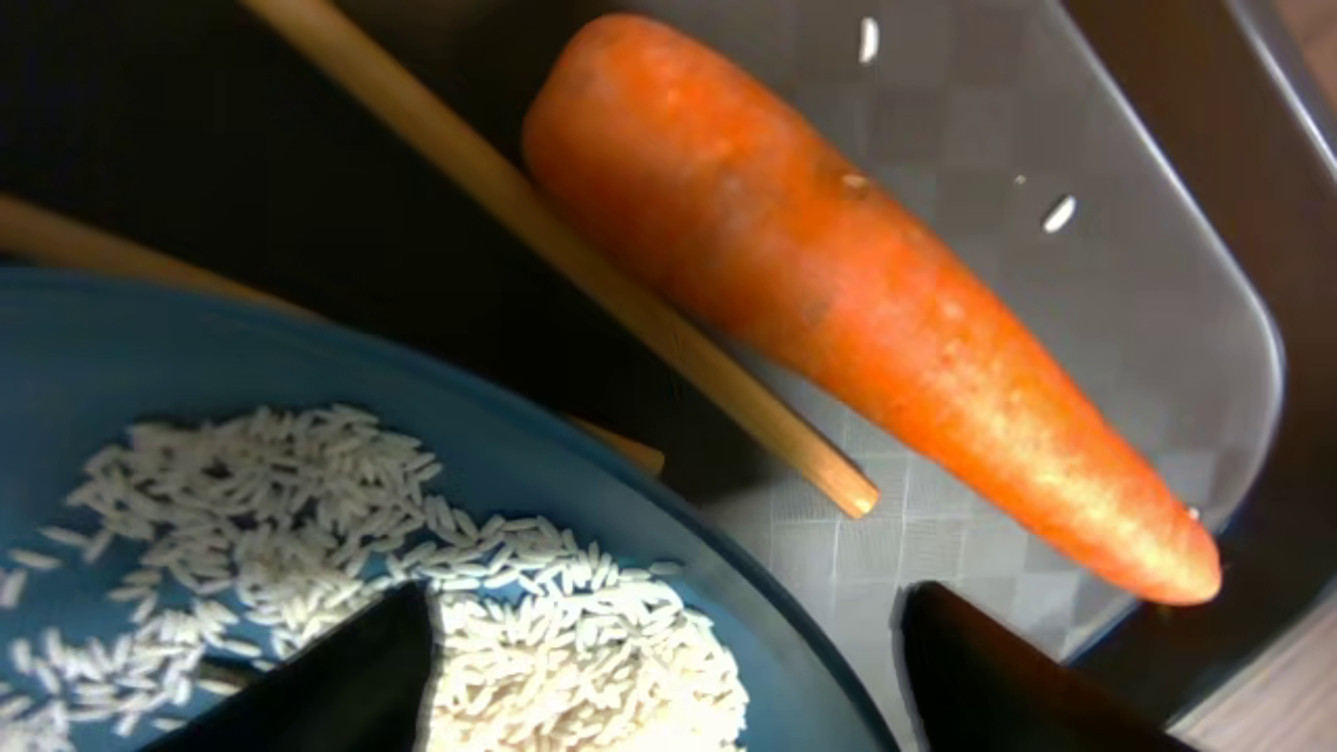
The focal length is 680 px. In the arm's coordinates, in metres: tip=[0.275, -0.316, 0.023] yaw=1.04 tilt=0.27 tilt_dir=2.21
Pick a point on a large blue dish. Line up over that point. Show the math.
Large blue dish: pixel (84, 345)
Where the gripper would land: (653, 543)
Offset right in the picture: about -0.081 m
Offset up in the picture: about 0.037 m
Picture right, in the arm's axes = (cos(yaw), sin(yaw)) = (cos(1.04), sin(1.04)) = (0.506, 0.862)
Picture up, in the arm's axes = (-sin(yaw), cos(yaw)) = (-0.862, 0.506)
Move = offset right * picture right + offset up * picture up = -0.081 * (0.506, 0.862) + 0.037 * (-0.862, 0.506) = (-0.073, -0.051) m
Target = tip + move = (0.275, -0.316) + (-0.073, -0.051) = (0.202, -0.367) m
Distance to move = sqrt((-0.073)^2 + (-0.051)^2) = 0.089 m
Lined up to begin with (within 0.02 m)? 0.089 >= 0.02, so no
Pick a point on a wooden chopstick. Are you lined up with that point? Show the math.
Wooden chopstick: pixel (565, 241)
Where the gripper would land: (653, 543)
Offset right in the picture: about -0.013 m
Offset up in the picture: about 0.052 m
Picture right, in the arm's axes = (cos(yaw), sin(yaw)) = (cos(1.04), sin(1.04)) = (0.506, 0.862)
Picture up, in the arm's axes = (-sin(yaw), cos(yaw)) = (-0.862, 0.506)
Move = offset right * picture right + offset up * picture up = -0.013 * (0.506, 0.862) + 0.052 * (-0.862, 0.506) = (-0.051, 0.015) m
Target = tip + move = (0.275, -0.316) + (-0.051, 0.015) = (0.224, -0.301) m
Distance to move = sqrt((-0.051)^2 + 0.015^2) = 0.053 m
Lined up (within 0.02 m)? 0.053 >= 0.02, so no
